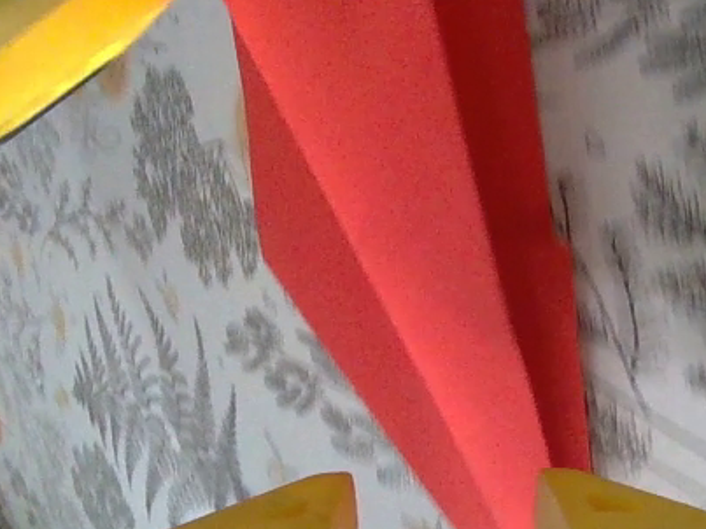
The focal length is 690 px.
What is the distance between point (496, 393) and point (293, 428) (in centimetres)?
8.6

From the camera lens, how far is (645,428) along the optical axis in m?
0.114

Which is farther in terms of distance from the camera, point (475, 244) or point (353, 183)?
point (353, 183)

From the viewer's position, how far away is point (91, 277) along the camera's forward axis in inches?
12.00

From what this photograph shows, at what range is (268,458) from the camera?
215 mm

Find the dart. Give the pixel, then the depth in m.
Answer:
[400,121], 0.135 m

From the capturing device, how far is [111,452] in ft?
1.059

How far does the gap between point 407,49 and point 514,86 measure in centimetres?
2.2

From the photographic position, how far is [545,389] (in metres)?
0.123

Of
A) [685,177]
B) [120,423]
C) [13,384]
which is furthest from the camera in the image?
[13,384]

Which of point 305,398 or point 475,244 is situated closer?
point 475,244

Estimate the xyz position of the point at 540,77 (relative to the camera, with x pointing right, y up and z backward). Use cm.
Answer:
(3.3, 3.3, -11.8)

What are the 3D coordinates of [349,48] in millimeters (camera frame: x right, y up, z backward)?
(-1, 44, -140)

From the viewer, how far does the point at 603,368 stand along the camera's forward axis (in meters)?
0.118

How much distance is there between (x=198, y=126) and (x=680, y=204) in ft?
0.501

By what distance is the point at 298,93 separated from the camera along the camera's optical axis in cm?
15.7

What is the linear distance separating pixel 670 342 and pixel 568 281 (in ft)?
0.068

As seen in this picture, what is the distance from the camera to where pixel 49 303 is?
0.354 meters
